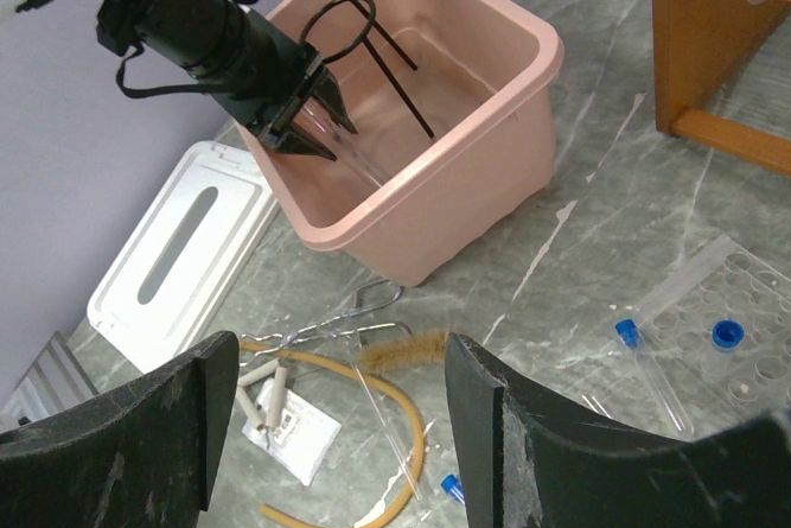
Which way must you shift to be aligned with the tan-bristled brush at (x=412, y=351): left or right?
right
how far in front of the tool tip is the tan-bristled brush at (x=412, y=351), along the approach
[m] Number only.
0.145
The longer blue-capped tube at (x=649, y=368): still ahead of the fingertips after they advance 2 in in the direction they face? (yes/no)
yes
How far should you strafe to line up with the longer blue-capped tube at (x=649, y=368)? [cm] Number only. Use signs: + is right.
+20.3
